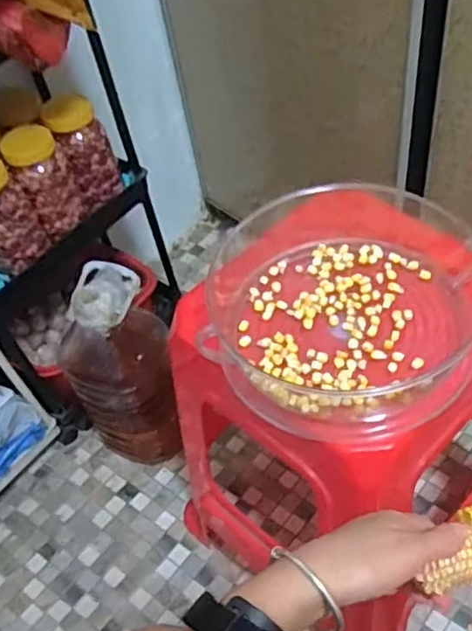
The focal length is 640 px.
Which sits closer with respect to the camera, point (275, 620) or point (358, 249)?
point (275, 620)

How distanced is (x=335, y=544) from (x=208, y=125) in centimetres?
109.8

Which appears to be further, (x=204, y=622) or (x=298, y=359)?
(x=298, y=359)

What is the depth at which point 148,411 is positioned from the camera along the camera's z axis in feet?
3.344

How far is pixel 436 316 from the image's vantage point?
61.5cm

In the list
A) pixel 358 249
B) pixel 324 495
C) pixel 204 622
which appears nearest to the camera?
pixel 204 622

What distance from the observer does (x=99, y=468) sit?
1.113 meters

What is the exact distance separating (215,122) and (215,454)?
638 millimetres

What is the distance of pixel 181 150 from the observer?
1.380 metres

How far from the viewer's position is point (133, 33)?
1.217 m

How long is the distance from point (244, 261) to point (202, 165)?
0.742 meters

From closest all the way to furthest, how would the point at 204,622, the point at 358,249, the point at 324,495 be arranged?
the point at 204,622, the point at 324,495, the point at 358,249

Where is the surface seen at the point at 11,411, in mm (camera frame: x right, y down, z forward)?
(-356, 165, 1063)

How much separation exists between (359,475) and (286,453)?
0.286 feet

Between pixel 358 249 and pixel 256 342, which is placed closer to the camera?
pixel 256 342

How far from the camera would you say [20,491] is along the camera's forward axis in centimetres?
109.9

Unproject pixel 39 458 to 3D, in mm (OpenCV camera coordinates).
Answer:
(-337, 257, 1124)

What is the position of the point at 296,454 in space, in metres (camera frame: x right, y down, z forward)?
(0.059, 0.137, 0.597)

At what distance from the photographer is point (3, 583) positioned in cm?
98.8

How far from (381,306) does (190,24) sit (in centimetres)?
78.8

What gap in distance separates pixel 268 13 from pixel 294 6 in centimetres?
7.2

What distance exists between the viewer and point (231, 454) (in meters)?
1.100

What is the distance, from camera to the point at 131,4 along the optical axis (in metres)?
1.189
